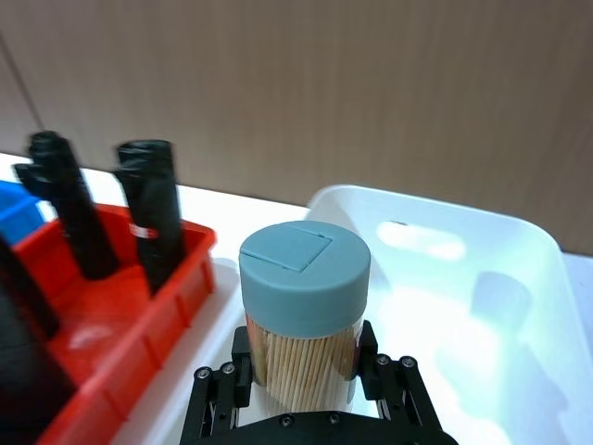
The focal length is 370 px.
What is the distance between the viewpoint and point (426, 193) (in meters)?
0.448

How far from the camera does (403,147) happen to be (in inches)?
16.64

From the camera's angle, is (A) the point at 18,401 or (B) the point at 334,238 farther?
(A) the point at 18,401

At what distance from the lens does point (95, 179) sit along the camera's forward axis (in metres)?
0.583

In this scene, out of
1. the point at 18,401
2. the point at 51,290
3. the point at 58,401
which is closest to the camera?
the point at 18,401

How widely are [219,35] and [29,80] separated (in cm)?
33.2

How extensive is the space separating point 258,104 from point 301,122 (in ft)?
0.189

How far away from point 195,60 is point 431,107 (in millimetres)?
280

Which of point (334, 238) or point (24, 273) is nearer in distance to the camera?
point (334, 238)

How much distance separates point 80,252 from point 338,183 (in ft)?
1.019

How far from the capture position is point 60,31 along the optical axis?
47.2 cm

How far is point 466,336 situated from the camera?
34.2 centimetres

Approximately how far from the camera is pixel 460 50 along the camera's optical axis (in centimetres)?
34.6

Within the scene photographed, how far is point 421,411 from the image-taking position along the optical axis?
0.122 meters

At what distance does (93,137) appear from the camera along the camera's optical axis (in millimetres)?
566

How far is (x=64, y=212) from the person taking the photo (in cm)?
34.8

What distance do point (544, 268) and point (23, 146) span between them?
2.523 feet

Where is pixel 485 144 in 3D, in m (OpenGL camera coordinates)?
(0.205, 0.085, -0.390)

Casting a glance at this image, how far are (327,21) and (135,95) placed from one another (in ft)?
0.927

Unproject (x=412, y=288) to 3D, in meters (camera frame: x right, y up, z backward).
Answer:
(0.122, -0.068, -0.375)

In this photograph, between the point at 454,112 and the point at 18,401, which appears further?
the point at 454,112

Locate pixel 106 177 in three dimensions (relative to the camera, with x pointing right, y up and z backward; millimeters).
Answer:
(-306, 74, -588)

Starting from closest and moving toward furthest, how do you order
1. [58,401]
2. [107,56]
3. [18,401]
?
[18,401]
[58,401]
[107,56]
